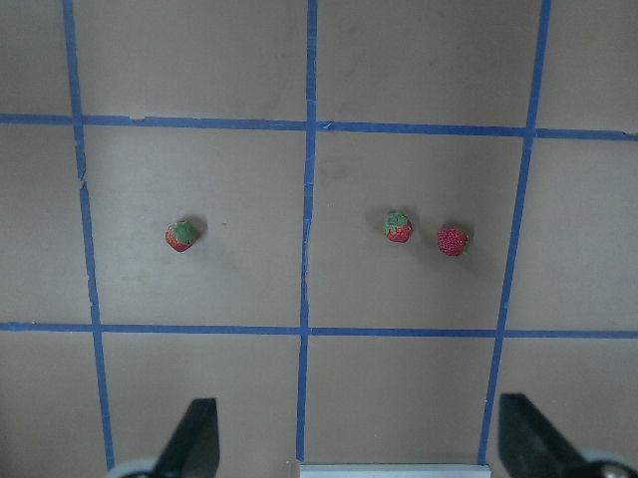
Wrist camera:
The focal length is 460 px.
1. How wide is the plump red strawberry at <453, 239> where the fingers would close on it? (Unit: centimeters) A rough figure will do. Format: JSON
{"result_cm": 3}
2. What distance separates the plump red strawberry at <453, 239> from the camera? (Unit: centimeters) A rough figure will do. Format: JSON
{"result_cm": 50}
